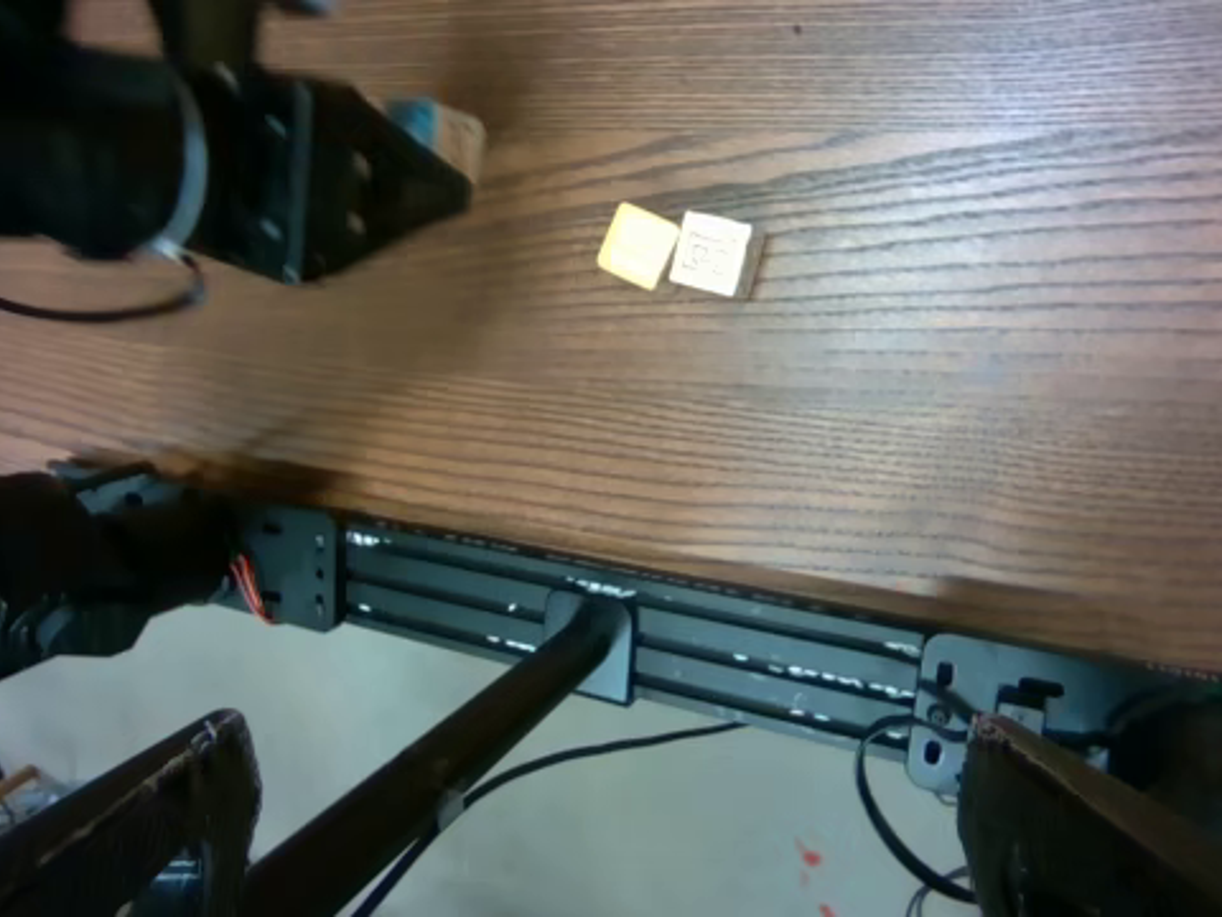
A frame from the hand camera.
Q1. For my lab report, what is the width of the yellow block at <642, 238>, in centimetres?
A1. 2.9

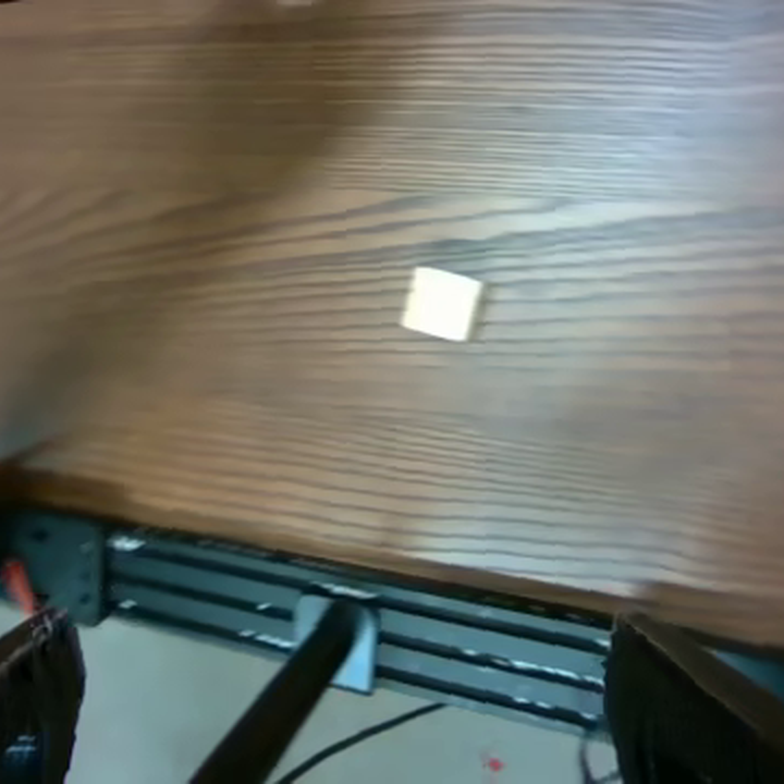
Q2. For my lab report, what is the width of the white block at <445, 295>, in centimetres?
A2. 3.4

